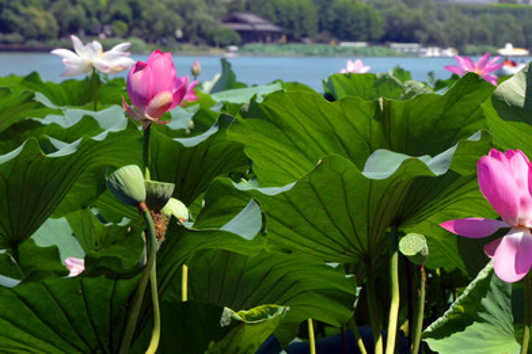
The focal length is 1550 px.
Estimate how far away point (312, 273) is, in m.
2.30
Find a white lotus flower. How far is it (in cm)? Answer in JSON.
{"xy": [94, 59], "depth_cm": 426.0}
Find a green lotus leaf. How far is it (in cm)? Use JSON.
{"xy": [354, 129], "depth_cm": 257.1}
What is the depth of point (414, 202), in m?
2.35
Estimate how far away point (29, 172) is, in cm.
249.9
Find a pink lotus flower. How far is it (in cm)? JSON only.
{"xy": [520, 214], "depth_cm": 204.1}
